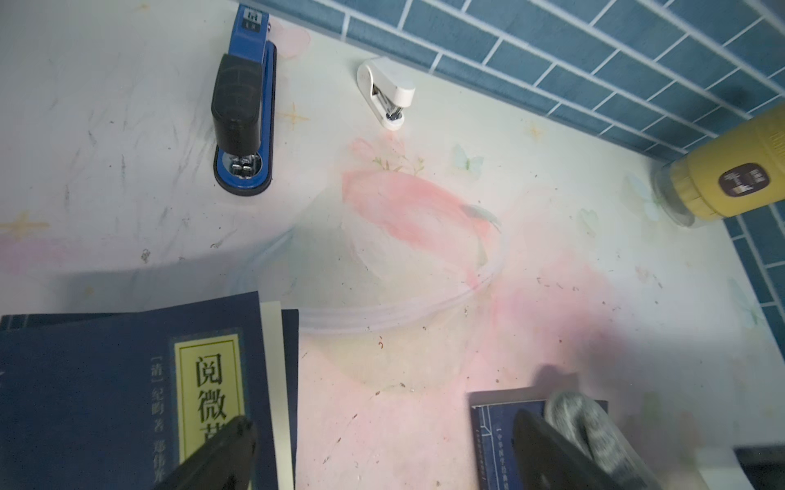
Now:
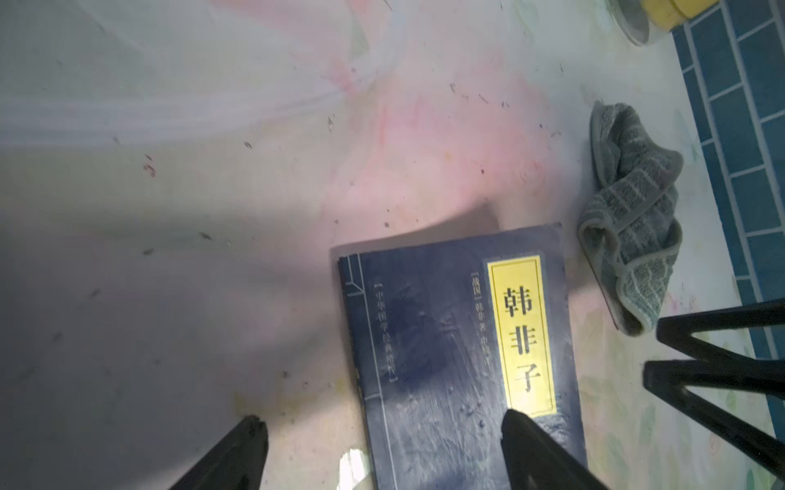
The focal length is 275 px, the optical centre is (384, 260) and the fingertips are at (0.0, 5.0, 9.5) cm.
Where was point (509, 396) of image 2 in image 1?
out of view
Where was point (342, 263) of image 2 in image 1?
[477, 411]
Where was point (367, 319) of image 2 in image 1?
[493, 454]
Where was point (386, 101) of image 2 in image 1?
[497, 294]
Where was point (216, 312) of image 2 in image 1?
[405, 434]
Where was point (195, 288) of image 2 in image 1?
[396, 418]
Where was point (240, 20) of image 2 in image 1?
[423, 253]
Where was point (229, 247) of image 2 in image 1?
[413, 392]
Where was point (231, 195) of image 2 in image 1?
[415, 359]
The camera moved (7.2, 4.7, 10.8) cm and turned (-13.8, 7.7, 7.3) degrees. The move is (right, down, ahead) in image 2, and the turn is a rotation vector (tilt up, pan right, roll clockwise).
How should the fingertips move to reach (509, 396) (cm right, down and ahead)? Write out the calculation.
In image 1: out of view, so can't triangulate
Estimated depth ≈ 15.1 cm
Right of the camera ≈ 6.9 cm
Down from the camera ≈ 6.9 cm
From the fingertips = (right, down, depth) − fingertips = (6.9, 6.9, 15.1) − (0.0, 5.0, 9.5) = (6.9, 1.9, 5.6) cm
Between the fingers? no
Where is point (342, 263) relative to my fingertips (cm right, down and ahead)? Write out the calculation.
In image 1: (477, 411)
Lens distortion: small
Corrected for the turn = (477, 411) rotated by (13.8, -7.7, -7.3) degrees = (443, 321)
Disparity in x = 443 − 342 = 101 px
Pixels from centre = 443 − 384 = 59 px
Depth = (focal length × move right − pixels from centre × move ahead) ÷ disparity = (275 × 7.2 − 59 × 10.8) ÷ 101 = (1980 − 637.2) ÷ 101 = 1342.8 ÷ 101 = 13.3 cm
Right of the camera = (x − centre x) × depth ÷ focal length = (342 − 384) × 13.3 ÷ 275 = -2.0 cm
Down from the camera = (y − centre y) × depth ÷ focal length = (263 − 260) × 13.3 ÷ 275 = 0.1 cm
From the fingertips = (right, down, depth) − fingertips = (-2.0, 0.1, 13.3) − (0.0, 5.0, 9.5) = (-2.0, -4.9, 3.8) cm
Between the fingers? no
